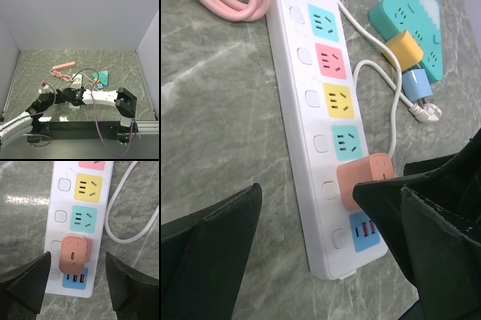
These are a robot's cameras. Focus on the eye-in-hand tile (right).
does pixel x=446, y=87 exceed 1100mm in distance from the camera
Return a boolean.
False
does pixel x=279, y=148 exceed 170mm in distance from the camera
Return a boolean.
True
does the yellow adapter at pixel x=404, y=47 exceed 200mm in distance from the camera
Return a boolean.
True
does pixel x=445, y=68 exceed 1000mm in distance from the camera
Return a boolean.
False
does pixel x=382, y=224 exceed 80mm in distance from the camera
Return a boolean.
True
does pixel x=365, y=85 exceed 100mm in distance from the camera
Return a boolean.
True
